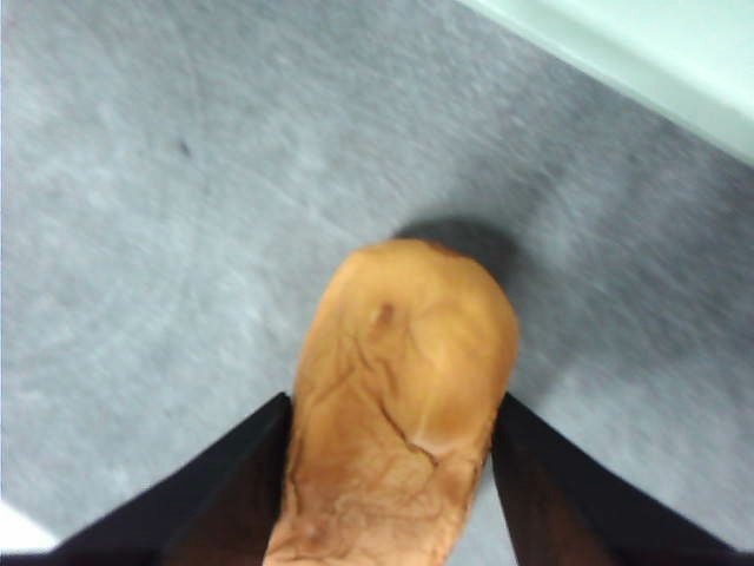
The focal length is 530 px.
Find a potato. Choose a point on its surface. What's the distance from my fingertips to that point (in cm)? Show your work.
Where the fingertips would meet: at (390, 409), depth ≈ 12.3 cm
Potato: at (396, 389), depth ≈ 10.1 cm
Forward = object depth − fingertip depth = 10.1 − 12.3 = -2.2 cm
Right of the fingertips ≈ 0.1 cm
Down from the fingertips ≈ -0.9 cm
Total distance = √(forward² + right² + down²) = √((-2.2)² + 0.1² + (-0.9)²) = 2.4 cm
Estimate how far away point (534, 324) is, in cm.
14.2
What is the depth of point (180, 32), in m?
0.150
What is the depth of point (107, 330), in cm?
16.9
